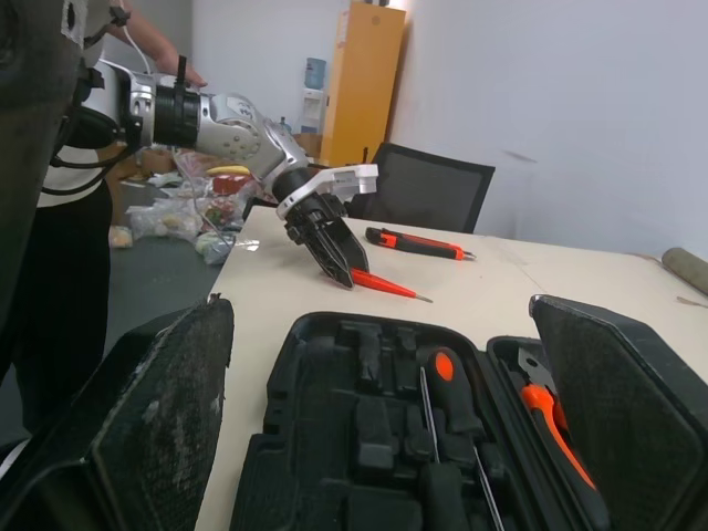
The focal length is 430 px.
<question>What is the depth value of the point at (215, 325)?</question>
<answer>Measured from the camera, the point at (215, 325) is 8.9 cm away.</answer>
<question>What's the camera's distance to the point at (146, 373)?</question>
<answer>The distance from the camera to the point at (146, 373) is 6.1 cm.</answer>
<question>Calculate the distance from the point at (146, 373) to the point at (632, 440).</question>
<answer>Measured point to point, the point at (146, 373) and the point at (632, 440) are 7.3 cm apart.</answer>
